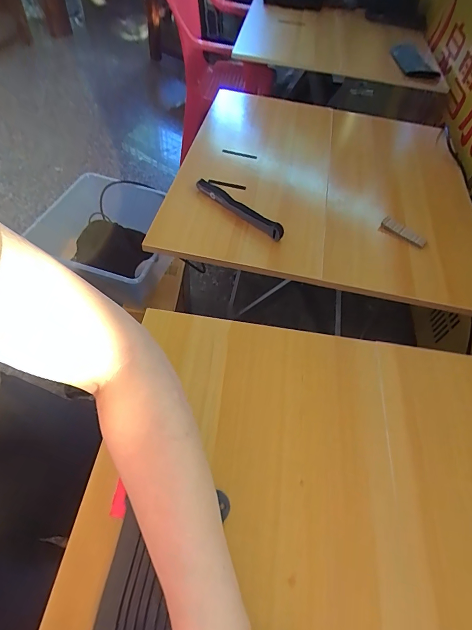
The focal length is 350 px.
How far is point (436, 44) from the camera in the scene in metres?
1.590

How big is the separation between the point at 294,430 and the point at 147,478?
18.7cm

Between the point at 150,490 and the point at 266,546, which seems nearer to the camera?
the point at 150,490

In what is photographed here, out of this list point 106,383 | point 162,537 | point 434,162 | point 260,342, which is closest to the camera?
point 162,537

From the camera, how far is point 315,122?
0.888m

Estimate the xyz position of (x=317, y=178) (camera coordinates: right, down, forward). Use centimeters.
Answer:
(26.7, -45.0, 116.5)

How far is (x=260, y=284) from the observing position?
3.873ft

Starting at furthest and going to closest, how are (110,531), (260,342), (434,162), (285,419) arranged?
(434,162), (260,342), (285,419), (110,531)

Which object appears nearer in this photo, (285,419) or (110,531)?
(110,531)

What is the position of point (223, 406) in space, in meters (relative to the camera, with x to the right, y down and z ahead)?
(-0.014, 0.101, 0.392)

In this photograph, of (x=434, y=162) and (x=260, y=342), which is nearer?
(x=260, y=342)

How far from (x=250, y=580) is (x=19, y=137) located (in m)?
1.853

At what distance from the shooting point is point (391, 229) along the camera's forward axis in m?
0.657

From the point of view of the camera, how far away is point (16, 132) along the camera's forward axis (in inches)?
60.92

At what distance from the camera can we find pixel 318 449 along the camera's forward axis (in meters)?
0.374

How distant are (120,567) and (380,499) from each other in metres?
0.250

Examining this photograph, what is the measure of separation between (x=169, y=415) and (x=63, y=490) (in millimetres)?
268

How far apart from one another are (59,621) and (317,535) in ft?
0.724

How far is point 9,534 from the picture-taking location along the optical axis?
38.8 centimetres

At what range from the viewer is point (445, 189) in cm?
111.7

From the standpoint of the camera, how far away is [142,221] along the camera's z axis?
92.7cm

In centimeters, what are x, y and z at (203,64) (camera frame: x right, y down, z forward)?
(-10.6, -81.9, 115.8)

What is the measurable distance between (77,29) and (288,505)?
2680mm
